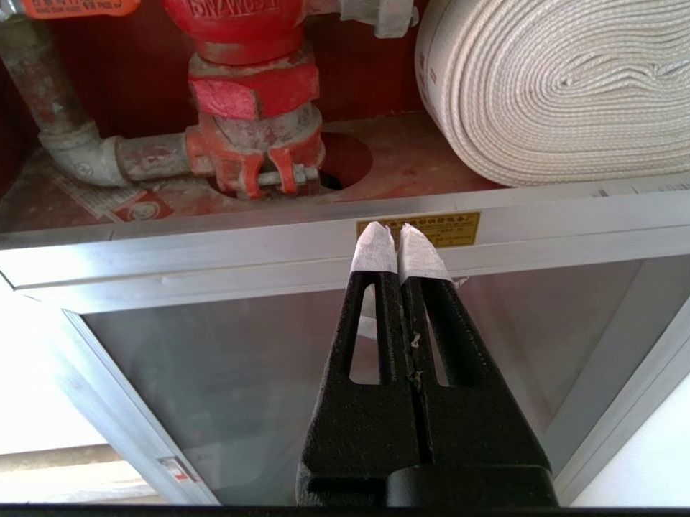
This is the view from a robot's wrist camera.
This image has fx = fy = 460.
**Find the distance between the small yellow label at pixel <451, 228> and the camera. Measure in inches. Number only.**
13.8

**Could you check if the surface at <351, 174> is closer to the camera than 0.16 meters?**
No

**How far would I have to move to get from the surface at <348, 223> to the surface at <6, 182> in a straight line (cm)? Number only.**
28.8

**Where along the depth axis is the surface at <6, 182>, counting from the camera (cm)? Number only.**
38.9

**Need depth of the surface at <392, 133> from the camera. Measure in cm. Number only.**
42.9

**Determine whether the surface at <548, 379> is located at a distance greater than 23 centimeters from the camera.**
Yes

